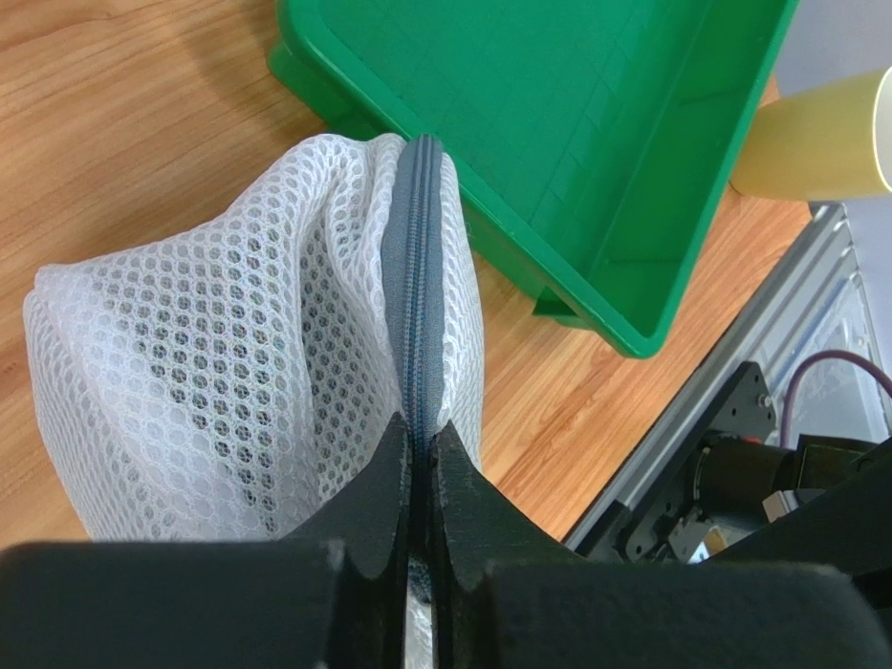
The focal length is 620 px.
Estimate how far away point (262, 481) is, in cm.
14.0
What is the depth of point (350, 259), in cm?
15.0
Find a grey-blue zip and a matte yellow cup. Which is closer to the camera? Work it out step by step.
Grey-blue zip: at (411, 245), depth ≈ 14.2 cm
Matte yellow cup: at (832, 149), depth ≈ 39.7 cm
Depths: 14.2 < 39.7
Closer: grey-blue zip
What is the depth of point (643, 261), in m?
0.35
